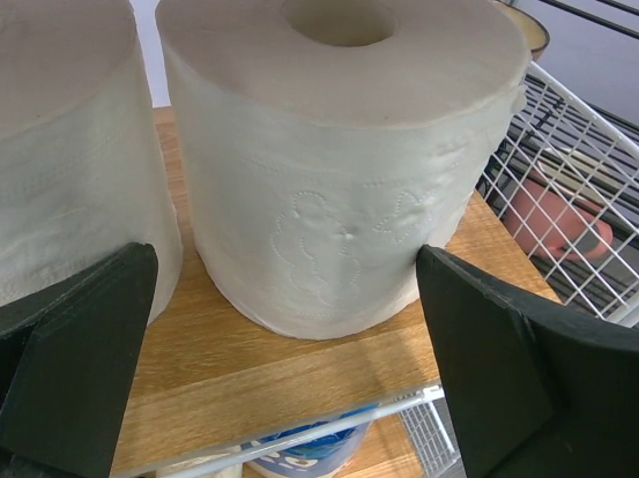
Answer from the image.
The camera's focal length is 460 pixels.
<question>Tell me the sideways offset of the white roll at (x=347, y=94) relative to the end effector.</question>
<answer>15 mm to the right.</answer>
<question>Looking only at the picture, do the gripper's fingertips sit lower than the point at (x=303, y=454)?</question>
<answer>No.</answer>
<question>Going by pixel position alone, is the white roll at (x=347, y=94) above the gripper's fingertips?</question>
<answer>Yes.</answer>
